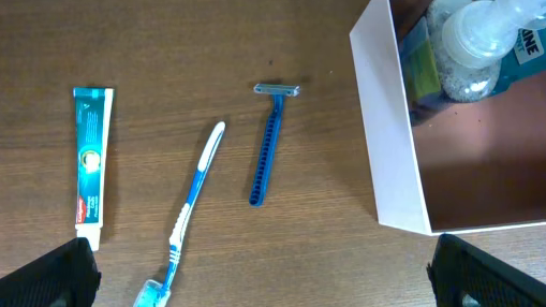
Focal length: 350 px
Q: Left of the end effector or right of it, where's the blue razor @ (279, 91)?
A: Right, judging by the image.
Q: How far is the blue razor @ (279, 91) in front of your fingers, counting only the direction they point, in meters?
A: That'd be 0.238 meters.
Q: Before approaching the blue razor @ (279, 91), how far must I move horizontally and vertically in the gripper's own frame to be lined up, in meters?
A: It's 0.012 meters right and 0.038 meters down in the gripper's frame.
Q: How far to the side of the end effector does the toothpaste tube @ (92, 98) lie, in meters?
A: That's 0.160 meters left.
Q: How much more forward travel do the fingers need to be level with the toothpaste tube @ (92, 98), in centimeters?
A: The toothpaste tube @ (92, 98): 22.9 centimeters.
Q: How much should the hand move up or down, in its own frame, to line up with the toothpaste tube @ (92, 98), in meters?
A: You'd move 0.040 meters down.
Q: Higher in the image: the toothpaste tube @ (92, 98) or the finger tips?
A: The toothpaste tube @ (92, 98) is higher in the image.
